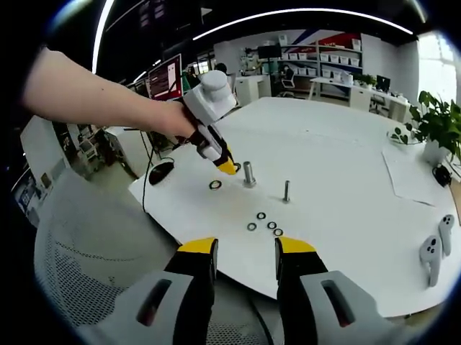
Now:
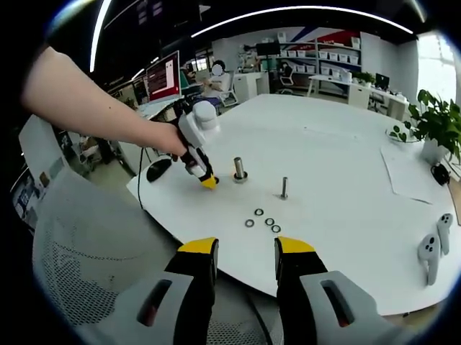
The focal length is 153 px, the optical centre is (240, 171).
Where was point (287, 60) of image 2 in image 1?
[288, 62]
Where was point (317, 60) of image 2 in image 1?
[318, 63]
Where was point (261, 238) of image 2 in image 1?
[262, 241]
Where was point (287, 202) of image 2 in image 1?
[289, 205]
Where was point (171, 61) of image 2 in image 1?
[173, 64]
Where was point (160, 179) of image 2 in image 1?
[162, 182]
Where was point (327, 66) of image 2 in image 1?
[328, 69]
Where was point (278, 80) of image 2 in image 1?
[279, 82]
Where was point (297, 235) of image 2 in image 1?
[298, 236]
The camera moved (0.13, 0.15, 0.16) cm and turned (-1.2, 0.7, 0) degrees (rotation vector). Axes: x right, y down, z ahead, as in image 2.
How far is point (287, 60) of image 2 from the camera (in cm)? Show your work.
Same point in image 1: (288, 62)
Lens distortion: too large to triangulate
Depth by eye ≈ 406.1 cm
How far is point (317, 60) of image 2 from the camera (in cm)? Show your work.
Same point in image 1: (318, 63)
Lens distortion: too large to triangulate
Depth by eye ≈ 347.1 cm
